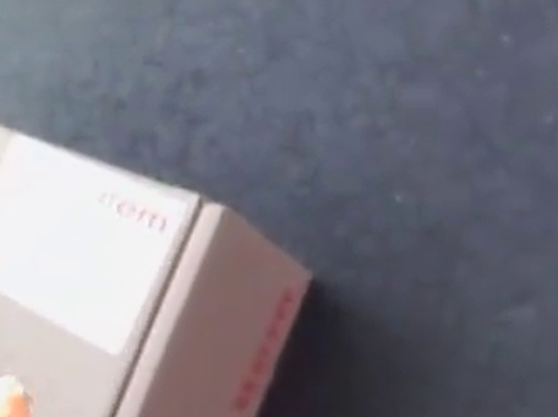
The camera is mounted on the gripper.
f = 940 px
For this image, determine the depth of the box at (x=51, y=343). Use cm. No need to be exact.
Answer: Approximately 25 cm.
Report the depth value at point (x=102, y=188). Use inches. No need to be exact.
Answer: Point (x=102, y=188) sits about 10 in away.
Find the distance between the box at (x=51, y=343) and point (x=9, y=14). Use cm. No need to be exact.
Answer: approx 23 cm
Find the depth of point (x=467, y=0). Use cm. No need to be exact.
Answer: Around 35 cm.
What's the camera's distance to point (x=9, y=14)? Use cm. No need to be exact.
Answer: Looks like 42 cm.
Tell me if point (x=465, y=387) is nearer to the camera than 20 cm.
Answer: No
